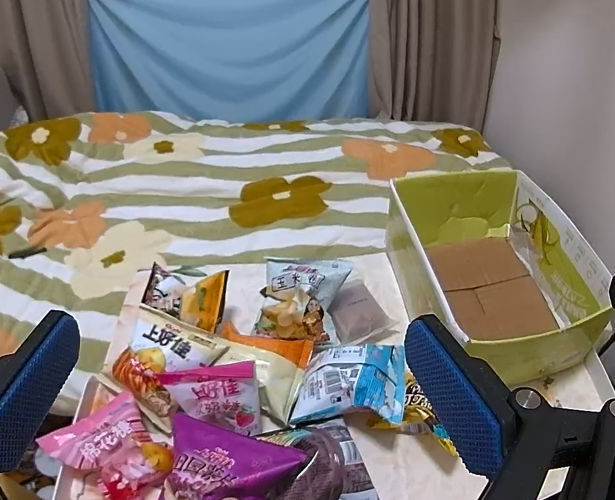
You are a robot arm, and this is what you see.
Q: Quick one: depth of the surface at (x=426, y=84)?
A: 1.582 metres from the camera.
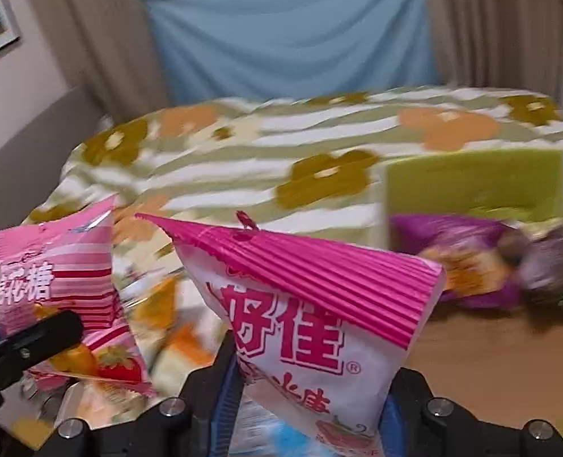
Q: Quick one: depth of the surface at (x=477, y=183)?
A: 0.381 metres from the camera.
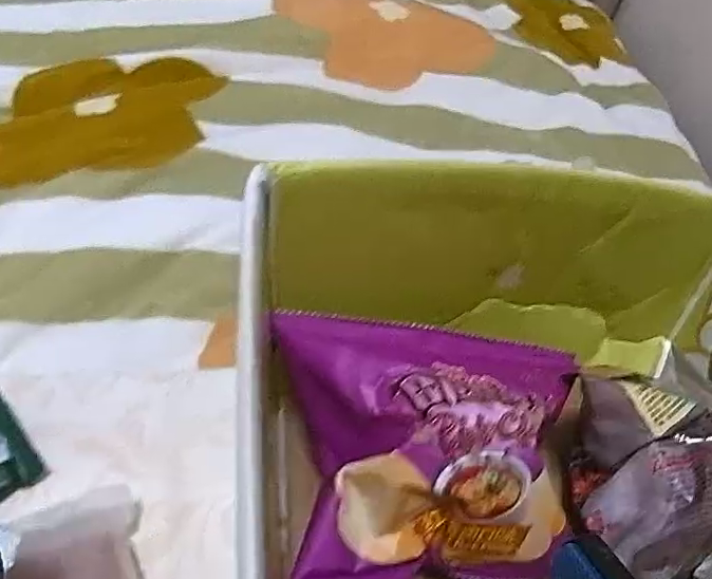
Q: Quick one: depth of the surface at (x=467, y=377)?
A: 0.266 metres from the camera.
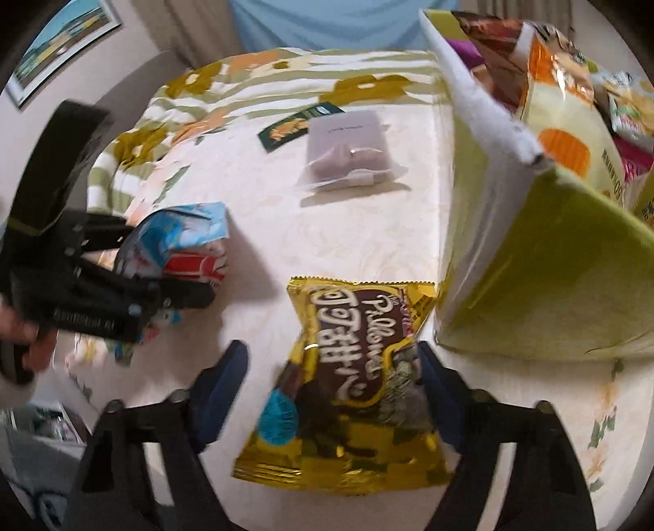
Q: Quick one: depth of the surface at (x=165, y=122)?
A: 0.731 metres from the camera.
